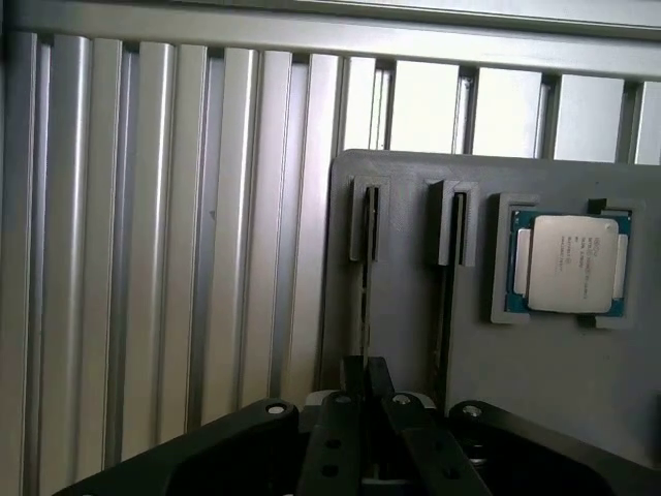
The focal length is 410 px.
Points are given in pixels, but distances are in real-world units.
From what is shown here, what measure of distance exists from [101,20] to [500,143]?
0.647ft

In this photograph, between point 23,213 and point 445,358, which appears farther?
point 23,213

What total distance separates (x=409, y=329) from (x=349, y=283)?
0.035m

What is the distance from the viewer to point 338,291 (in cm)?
19.3

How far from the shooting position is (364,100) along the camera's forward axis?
192 millimetres

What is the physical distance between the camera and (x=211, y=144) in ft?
0.643

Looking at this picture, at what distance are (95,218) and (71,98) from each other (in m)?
0.058

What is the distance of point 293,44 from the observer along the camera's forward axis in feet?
0.625

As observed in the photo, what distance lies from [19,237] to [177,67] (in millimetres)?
112

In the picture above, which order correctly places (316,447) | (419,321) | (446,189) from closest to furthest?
(316,447) < (446,189) < (419,321)

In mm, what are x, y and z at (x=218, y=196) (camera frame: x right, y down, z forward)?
(-53, -27, 195)

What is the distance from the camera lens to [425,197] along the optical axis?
188 mm

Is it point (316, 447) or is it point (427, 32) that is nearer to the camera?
point (316, 447)

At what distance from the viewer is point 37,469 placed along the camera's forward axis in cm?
20.2

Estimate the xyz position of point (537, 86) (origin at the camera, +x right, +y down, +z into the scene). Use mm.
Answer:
(99, -80, 192)

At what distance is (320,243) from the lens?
195 mm

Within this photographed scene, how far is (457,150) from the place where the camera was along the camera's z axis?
0.196 meters
